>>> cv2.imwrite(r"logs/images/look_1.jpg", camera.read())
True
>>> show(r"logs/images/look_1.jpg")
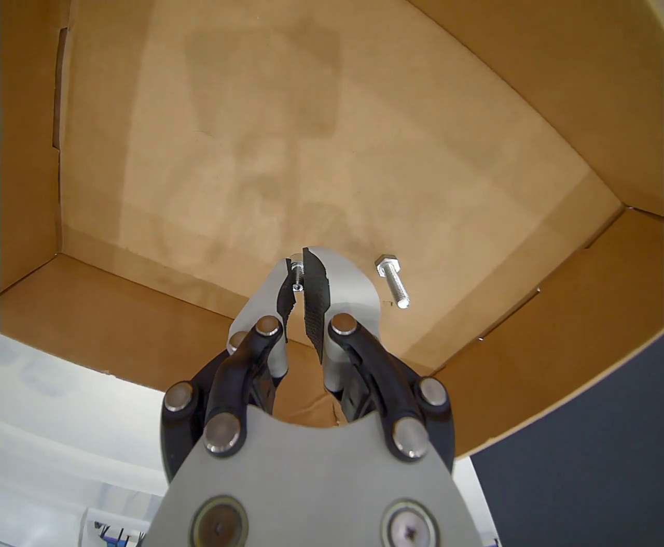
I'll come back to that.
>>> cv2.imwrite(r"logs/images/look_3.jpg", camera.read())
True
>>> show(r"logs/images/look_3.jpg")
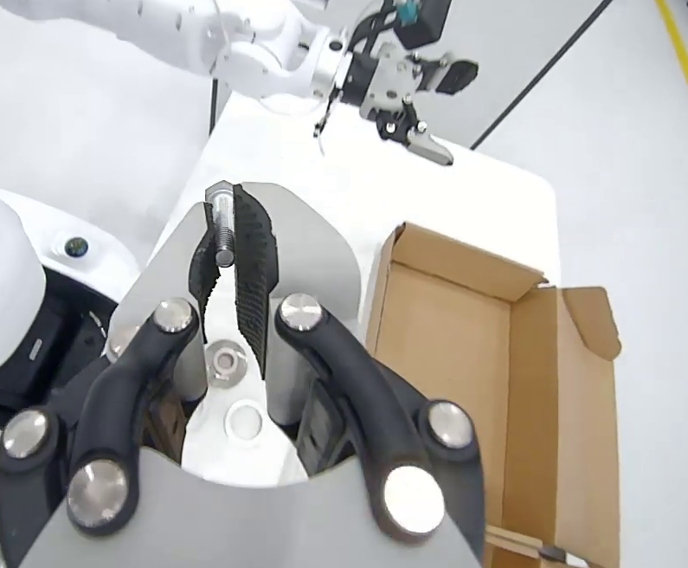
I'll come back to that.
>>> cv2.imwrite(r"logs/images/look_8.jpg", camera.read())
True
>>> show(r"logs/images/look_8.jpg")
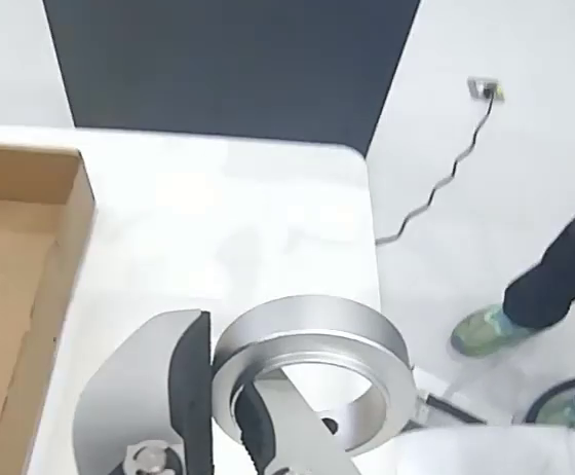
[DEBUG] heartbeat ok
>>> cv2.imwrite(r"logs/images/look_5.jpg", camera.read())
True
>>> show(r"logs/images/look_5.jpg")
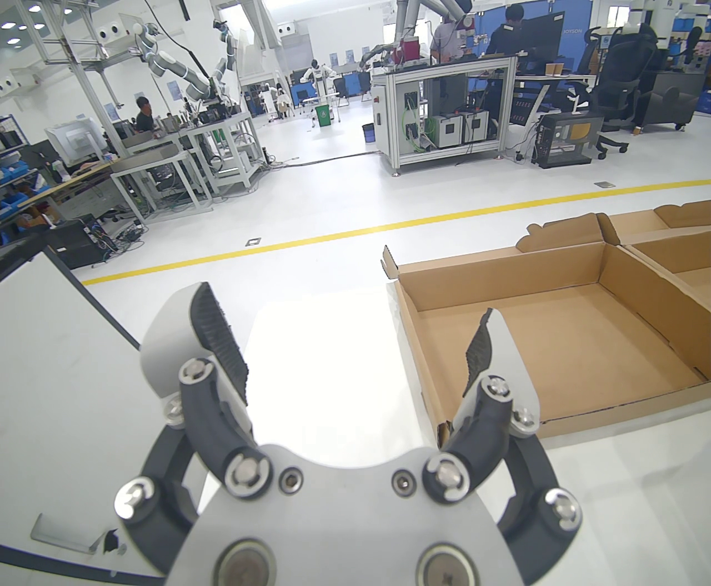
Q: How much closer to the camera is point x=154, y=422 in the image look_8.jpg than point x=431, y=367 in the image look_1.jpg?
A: 0.130 m
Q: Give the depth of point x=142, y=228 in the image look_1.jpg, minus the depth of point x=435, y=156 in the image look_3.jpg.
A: -0.309 m
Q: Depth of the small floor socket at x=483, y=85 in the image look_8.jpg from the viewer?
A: about 2.059 m
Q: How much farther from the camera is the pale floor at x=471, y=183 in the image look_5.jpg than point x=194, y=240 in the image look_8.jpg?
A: 1.924 m
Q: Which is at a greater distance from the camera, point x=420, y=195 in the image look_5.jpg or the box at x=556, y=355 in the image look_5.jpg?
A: point x=420, y=195 in the image look_5.jpg
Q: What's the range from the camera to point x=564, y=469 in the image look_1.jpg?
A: about 0.527 m
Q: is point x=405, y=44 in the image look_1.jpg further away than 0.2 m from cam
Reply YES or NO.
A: NO
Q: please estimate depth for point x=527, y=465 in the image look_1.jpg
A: about 0.602 m
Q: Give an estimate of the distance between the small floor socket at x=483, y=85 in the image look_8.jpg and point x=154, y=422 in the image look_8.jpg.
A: about 2.184 m
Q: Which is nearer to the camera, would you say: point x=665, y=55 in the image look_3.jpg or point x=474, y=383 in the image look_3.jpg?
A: point x=474, y=383 in the image look_3.jpg
